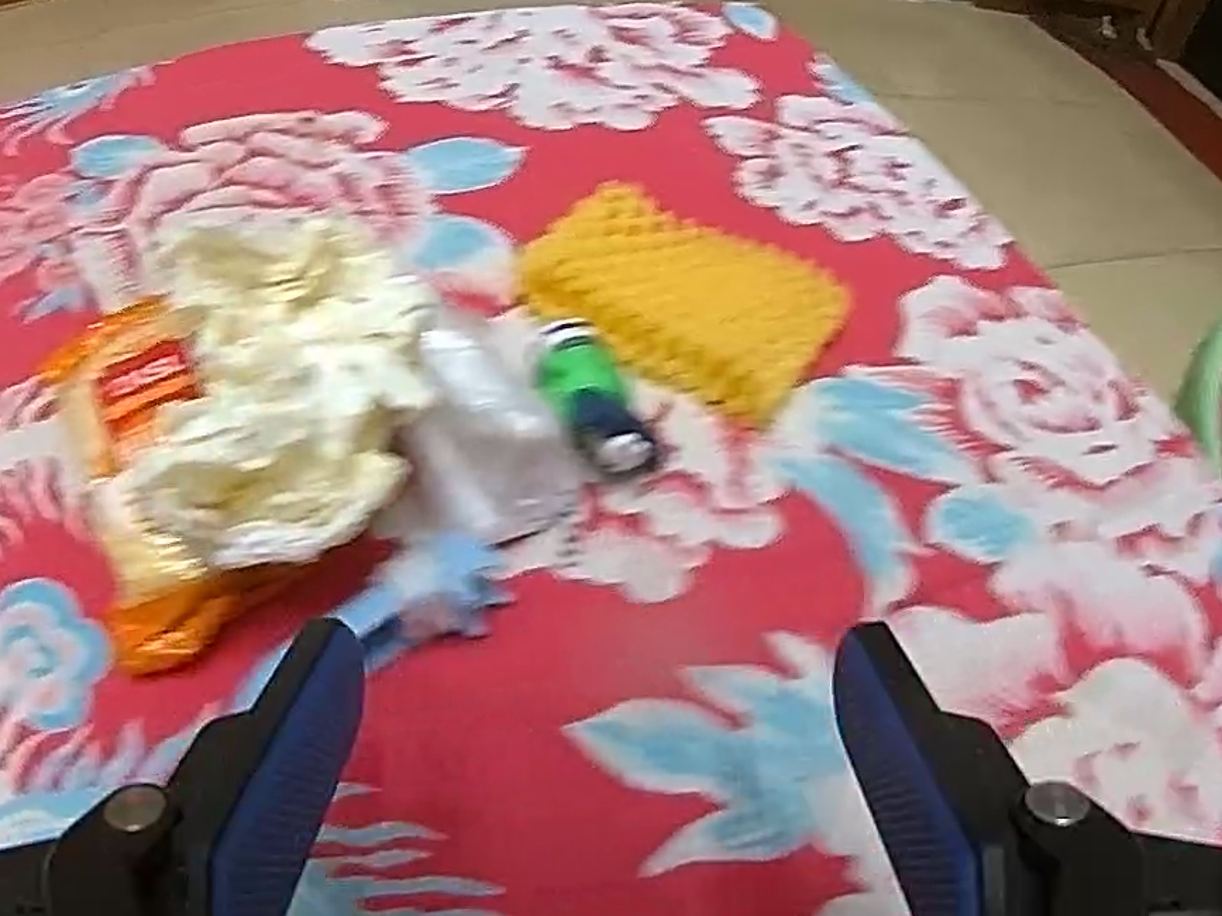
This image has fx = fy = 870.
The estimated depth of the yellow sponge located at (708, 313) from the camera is 23.0 cm.
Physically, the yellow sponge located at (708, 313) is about 8.2 cm in length.
